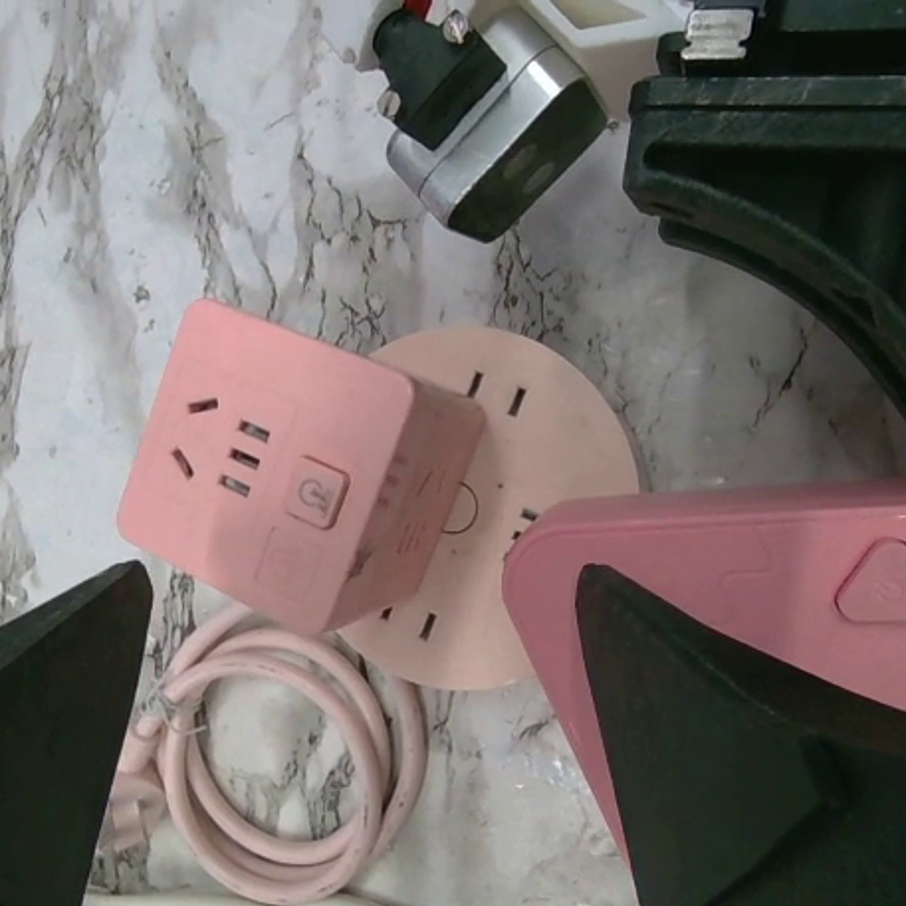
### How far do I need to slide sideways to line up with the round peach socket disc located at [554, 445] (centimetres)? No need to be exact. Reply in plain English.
Close to 5 cm right.

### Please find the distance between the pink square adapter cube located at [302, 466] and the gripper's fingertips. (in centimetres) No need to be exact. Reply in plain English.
Close to 3 cm.

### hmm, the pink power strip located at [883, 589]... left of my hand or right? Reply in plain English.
Right, judging by the image.

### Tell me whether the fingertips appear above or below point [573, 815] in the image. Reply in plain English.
In the image, the fingertips are above point [573, 815].

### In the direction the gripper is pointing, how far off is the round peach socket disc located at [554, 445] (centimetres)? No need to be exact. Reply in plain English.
Estimated 6 cm.

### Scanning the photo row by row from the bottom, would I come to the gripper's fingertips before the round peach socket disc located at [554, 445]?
Yes.

